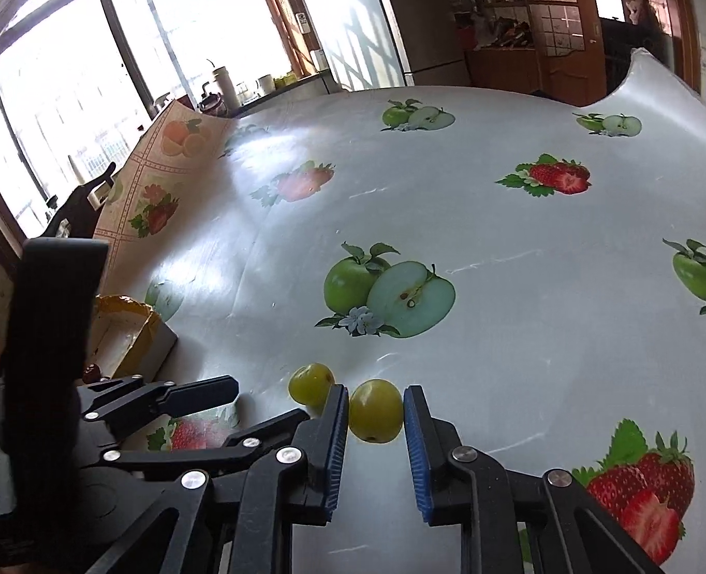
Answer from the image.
Q1. What's the z-distance of the point at x=302, y=518 from the camera? No need to be exact.
A1. 6cm

Q2. Which is further off, the point at x=387, y=478 or the point at x=532, y=534?
A2. The point at x=387, y=478

Q3. Determine whether the point at x=413, y=150 is positioned farther from the camera than the point at x=226, y=177.
A3. No

Q4. Is the point at x=322, y=407 in excess of 30cm from the lens?
A4. No

Q5. So how far away from us is the point at x=394, y=302 in this picture? No need to be exact.
A5. 21cm

